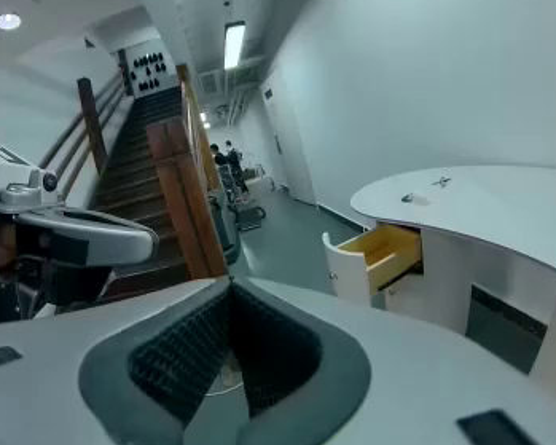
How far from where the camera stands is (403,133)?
4.476 ft

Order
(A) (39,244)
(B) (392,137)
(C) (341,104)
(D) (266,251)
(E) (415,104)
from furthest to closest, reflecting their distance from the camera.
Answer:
(D) (266,251)
(C) (341,104)
(B) (392,137)
(E) (415,104)
(A) (39,244)

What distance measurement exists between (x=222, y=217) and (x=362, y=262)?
1.77 m

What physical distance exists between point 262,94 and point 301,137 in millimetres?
1379

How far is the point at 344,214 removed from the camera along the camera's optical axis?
265.6 centimetres

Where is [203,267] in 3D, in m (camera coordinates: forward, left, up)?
(1.040, 0.320, -0.203)

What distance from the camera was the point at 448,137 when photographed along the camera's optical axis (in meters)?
1.07

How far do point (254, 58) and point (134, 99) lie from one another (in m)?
3.05

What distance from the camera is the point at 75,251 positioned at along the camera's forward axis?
142 mm

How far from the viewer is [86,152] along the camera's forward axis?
90.09 inches

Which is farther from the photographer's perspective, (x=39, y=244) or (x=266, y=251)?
(x=266, y=251)

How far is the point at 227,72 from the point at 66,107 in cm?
242.8

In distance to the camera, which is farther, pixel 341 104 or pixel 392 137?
pixel 341 104

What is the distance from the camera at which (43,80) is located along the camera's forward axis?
5.114 feet

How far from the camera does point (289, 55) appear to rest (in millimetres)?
2325

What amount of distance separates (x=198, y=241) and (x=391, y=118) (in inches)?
53.38

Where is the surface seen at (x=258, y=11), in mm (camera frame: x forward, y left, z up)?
(2065, 127, 2332)

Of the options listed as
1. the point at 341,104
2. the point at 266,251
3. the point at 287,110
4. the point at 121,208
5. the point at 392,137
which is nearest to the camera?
the point at 392,137

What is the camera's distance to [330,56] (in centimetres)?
166.7

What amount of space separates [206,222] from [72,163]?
89.66 inches

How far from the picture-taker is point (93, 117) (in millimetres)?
2387

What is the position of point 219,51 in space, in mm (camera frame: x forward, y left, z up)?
(2804, 782, 2408)

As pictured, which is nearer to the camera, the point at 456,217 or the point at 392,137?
the point at 456,217
